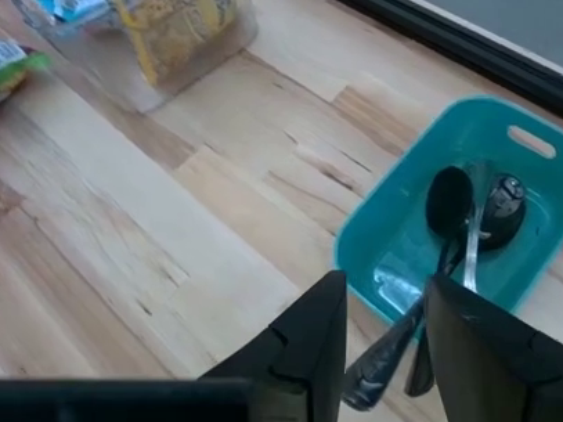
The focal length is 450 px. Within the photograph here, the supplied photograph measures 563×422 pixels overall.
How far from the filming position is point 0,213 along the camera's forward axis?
15.80 inches

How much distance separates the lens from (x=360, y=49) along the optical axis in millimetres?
392

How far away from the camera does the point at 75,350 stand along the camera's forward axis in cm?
33.0

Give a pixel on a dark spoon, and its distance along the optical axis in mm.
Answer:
[448, 202], 284 mm

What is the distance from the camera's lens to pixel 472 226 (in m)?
0.26

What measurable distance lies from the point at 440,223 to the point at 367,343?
0.09 meters

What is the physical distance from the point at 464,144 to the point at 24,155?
0.37 meters

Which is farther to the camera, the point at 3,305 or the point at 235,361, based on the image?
the point at 3,305

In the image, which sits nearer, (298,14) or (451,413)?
(451,413)

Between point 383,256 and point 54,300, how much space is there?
242 mm

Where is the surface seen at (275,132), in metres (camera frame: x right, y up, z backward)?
(-0.003, 0.065, -0.373)

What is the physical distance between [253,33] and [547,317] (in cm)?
34.2

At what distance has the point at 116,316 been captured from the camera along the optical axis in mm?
334

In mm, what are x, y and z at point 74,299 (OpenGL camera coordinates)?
(-149, -65, -349)

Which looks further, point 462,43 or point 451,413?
point 462,43

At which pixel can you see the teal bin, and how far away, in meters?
(554,172), 0.267 meters

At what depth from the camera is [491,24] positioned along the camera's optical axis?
4.711 feet

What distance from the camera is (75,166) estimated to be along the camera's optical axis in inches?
15.96

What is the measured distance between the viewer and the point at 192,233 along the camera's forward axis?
350mm
